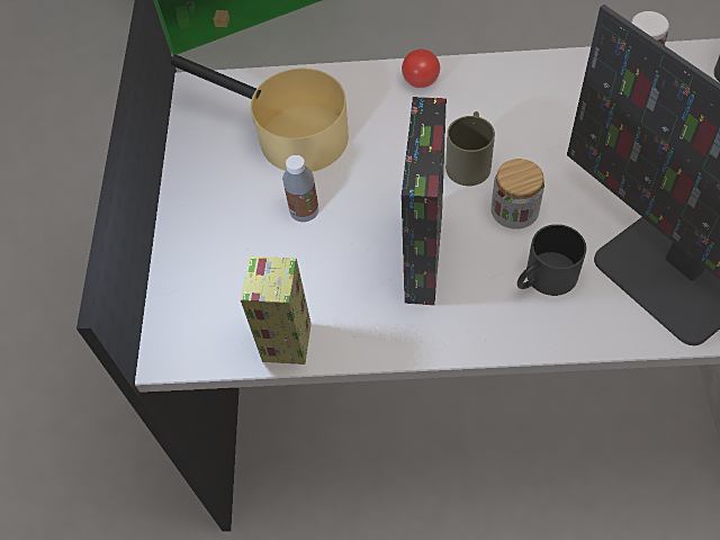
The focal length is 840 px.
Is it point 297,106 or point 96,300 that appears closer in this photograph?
point 96,300

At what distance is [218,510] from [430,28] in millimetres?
1763

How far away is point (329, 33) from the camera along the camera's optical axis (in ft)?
9.423

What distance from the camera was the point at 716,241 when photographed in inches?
48.19

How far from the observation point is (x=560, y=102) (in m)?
1.575

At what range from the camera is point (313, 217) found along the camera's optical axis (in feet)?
4.798

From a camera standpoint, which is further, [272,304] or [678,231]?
[678,231]

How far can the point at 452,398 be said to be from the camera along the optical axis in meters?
2.126

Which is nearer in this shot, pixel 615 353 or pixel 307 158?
pixel 615 353

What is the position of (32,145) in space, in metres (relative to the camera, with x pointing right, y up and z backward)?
(-1.043, 0.395, -2.676)

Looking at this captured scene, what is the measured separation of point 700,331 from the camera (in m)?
1.294

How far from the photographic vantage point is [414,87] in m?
1.619

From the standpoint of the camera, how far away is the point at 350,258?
4.648ft

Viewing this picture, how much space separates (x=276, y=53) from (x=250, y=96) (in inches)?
54.75

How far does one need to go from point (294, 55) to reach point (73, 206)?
0.879 metres

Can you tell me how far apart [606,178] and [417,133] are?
1.201 ft

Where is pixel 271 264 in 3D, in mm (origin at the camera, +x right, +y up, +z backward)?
(-125, 7, -1188)
